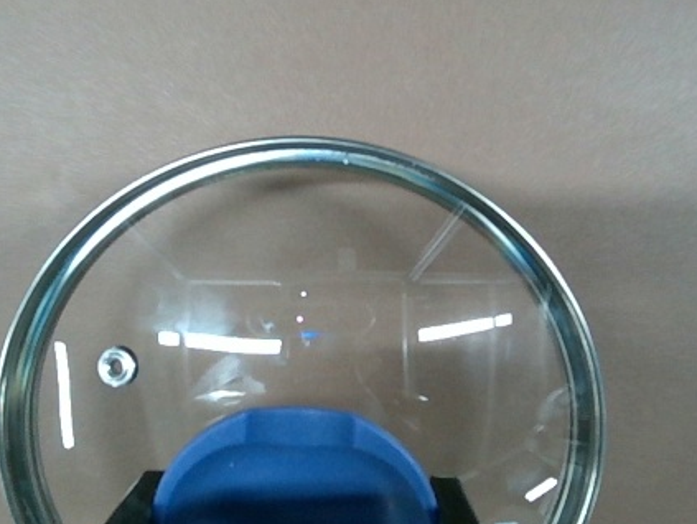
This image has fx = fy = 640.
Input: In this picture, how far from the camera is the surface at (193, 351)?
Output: Around 0.22 m.
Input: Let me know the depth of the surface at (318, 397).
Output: Around 0.23 m.
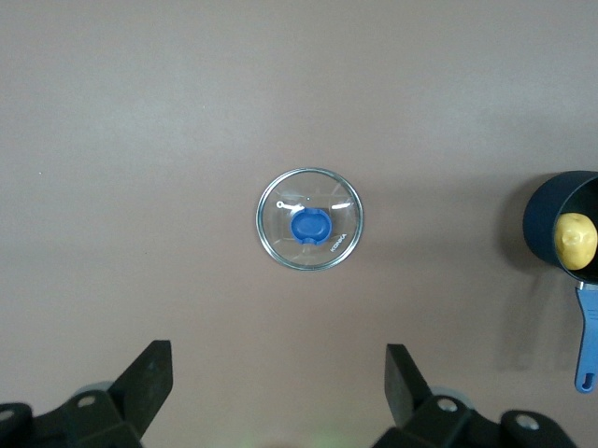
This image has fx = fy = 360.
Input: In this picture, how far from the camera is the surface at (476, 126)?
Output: Around 0.57 m.
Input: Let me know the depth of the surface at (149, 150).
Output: Around 0.57 m.
